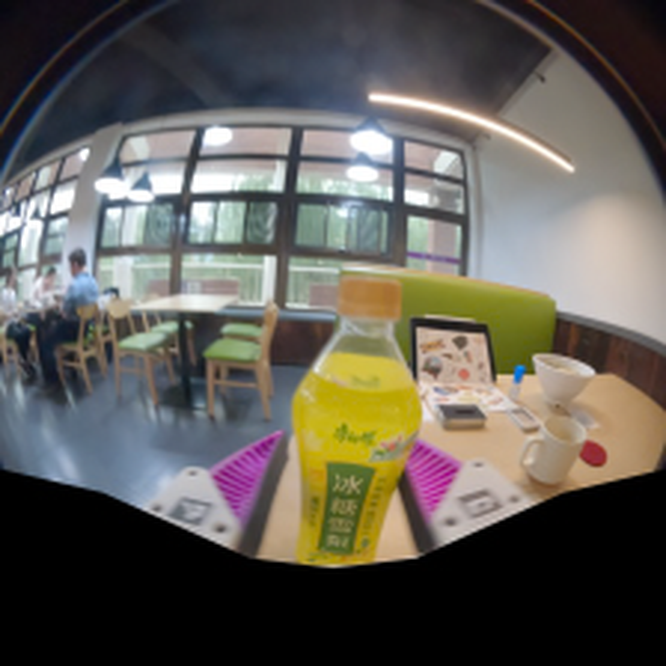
[INFO] depth reading for the spot at pixel 248,248: 2.82 metres
[INFO] camera range to the spot at pixel 498,260: 2.38 metres
[INFO] farther from lens, the spot at pixel 388,132 or the spot at pixel 203,441: the spot at pixel 388,132
